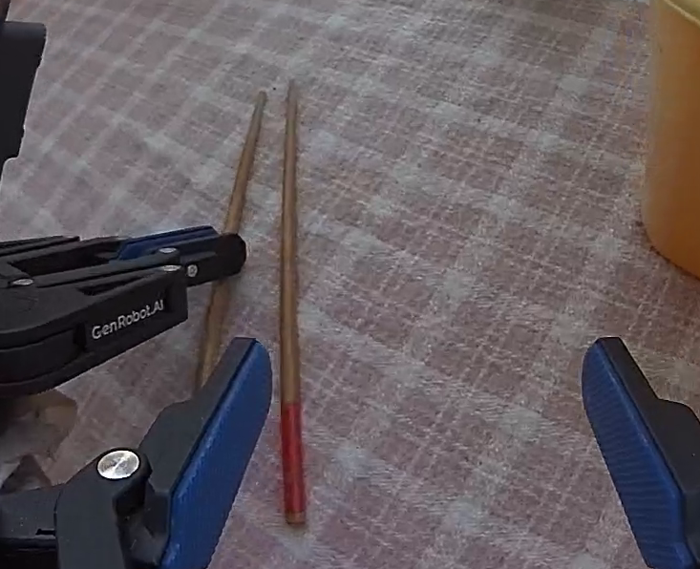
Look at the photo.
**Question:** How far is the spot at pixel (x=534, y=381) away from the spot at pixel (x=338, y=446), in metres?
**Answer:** My estimate is 0.077 metres.

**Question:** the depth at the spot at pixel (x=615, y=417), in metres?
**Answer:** Maybe 0.097 metres.

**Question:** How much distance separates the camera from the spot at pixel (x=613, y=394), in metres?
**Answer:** Approximately 0.097 metres.

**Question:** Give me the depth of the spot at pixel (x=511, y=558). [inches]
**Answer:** The spot at pixel (x=511, y=558) sits about 7.2 inches away.

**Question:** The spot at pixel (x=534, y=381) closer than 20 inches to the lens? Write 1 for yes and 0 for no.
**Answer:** 1

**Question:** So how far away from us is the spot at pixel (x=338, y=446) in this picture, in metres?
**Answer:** Approximately 0.220 metres.

